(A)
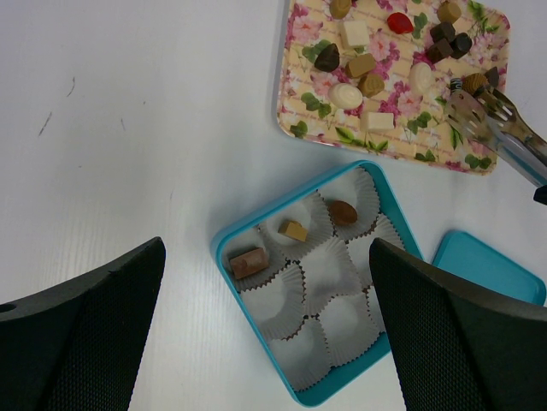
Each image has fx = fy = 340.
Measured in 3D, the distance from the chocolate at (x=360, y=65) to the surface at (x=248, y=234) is 8.5 inches.
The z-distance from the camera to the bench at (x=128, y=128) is 12.5 inches.
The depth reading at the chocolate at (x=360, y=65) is 14.2 inches.
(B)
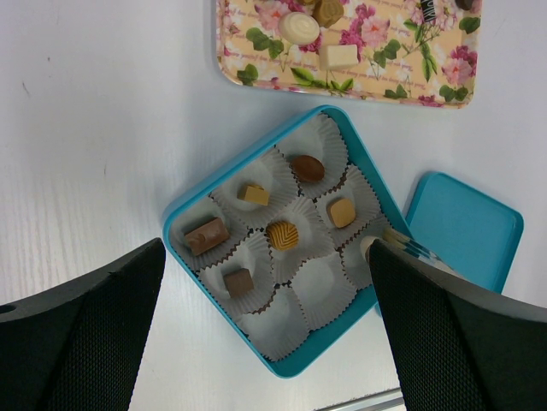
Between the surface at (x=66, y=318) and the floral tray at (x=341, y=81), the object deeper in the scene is the floral tray at (x=341, y=81).
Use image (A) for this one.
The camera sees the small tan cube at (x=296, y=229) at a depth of 13.4 inches.
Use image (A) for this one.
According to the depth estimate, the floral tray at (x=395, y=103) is 15.4 inches from the camera.
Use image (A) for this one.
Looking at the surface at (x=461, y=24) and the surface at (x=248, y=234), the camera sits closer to the surface at (x=248, y=234).
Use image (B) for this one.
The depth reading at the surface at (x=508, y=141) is 16.8 inches.
